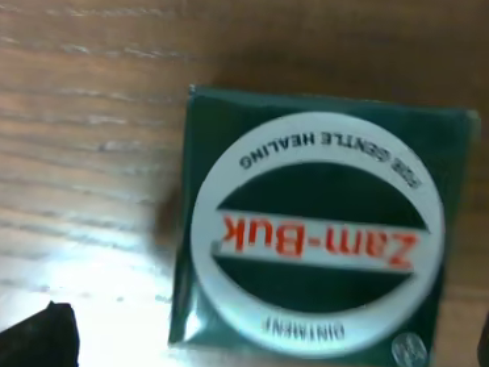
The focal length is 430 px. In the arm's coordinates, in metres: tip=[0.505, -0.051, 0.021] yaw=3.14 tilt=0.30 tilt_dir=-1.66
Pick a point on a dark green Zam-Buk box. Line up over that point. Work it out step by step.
Dark green Zam-Buk box: pixel (314, 250)
Going straight down, the gripper lands at: (276, 337)
Offset right in the picture: about 0.008 m
Offset up in the picture: about 0.021 m
Picture right, in the arm's axes = (cos(yaw), sin(yaw)) = (cos(3.14), sin(3.14)) = (-1.000, 0.002)
Picture up, in the arm's axes = (-sin(yaw), cos(yaw)) = (-0.002, -1.000)
Move = offset right * picture right + offset up * picture up = 0.008 * (-1.000, 0.002) + 0.021 * (-0.002, -1.000) = (-0.008, -0.021) m
Goal = tip + move = (0.505, -0.051) + (-0.008, -0.021) = (0.497, -0.072) m
Length of the move = sqrt((-0.008)^2 + (-0.021)^2) = 0.022 m
Lined up before the move (within 0.02 m)? 0.022 >= 0.02, so no
